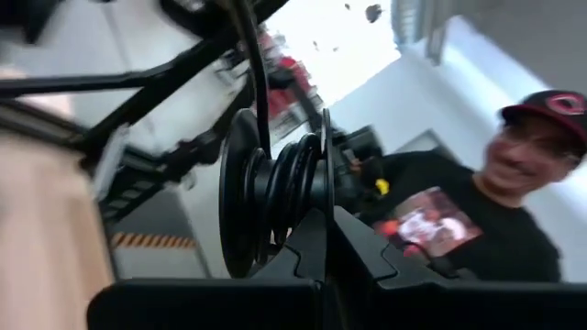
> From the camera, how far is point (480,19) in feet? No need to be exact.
10
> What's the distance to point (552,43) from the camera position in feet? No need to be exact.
8
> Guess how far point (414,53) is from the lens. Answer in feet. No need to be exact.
12
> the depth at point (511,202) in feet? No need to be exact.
2
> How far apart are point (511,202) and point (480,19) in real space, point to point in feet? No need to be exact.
11
